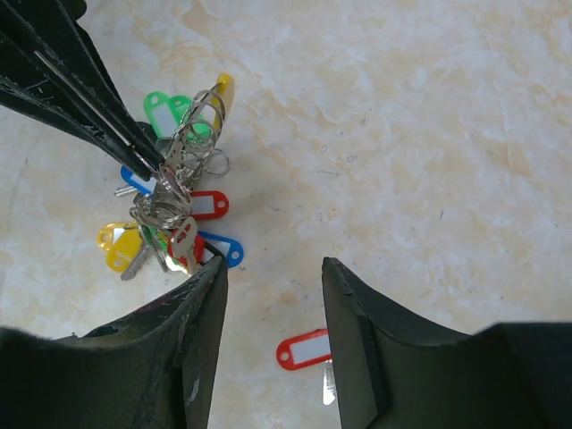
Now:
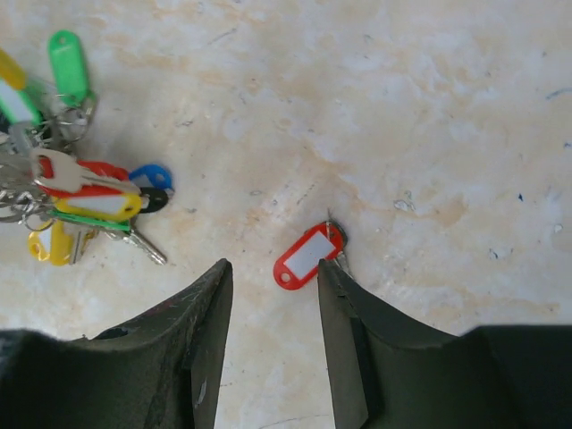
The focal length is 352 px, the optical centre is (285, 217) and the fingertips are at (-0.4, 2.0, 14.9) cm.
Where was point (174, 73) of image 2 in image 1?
[285, 174]
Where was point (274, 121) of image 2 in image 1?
[334, 243]
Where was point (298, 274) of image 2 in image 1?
[295, 359]
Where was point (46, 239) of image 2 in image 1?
[117, 235]
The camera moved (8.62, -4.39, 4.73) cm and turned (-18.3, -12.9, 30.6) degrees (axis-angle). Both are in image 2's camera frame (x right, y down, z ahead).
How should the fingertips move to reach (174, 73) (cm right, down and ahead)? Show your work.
Match in image 1: (285, 174)
Lens distortion: small
Without the rotation = (285, 174) rotated by (18.3, 12.9, -30.6) degrees = (309, 39)
Shift in x = 309 - 174 = 135 px
Pixels from centre = 309 - 285 = 24 px
Depth = (focal length × move right - pixels from centre × move ahead) / shift = (352 × 8.62 - 24 × 4.73) / 135 = (3034.24 - 113.52) / 135 = 2920.72 / 135 = 21.6 cm
Right of the camera = (x - centre x) × depth / focal length = (174 - 285) × 21.6 / 352 = -6.8 cm
Down from the camera = (y - centre y) × depth / focal length = (73 - 217) × 21.6 / 352 = -8.8 cm
From the fingertips = (right, down, depth) - fingertips = (-6.8, -8.8, 21.6) - (-0.4, 2.0, 14.9) = (-6.4, -10.8, 6.7) cm
Is that point where the fingertips would close? no
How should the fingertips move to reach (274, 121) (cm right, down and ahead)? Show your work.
Match in image 1: (334, 243)
Lens distortion: small
Without the rotation = (334, 243) rotated by (18.3, 12.9, -30.6) degrees = (395, 77)
Shift in x = 395 - 274 = 121 px
Pixels from centre = 395 - 285 = 110 px
Depth = (focal length × move right - pixels from centre × move ahead) / shift = (352 × 8.62 - 110 × 4.73) / 121 = (3034.24 - 520.3) / 121 = 2513.94 / 121 = 20.8 cm
Right of the camera = (x - centre x) × depth / focal length = (274 - 285) × 20.8 / 352 = -0.7 cm
Down from the camera = (y - centre y) × depth / focal length = (121 - 217) × 20.8 / 352 = -5.7 cm
From the fingertips = (right, down, depth) - fingertips = (-0.7, -5.7, 20.8) - (-0.4, 2.0, 14.9) = (-0.3, -7.7, 5.9) cm
Is that point where the fingertips would close? no
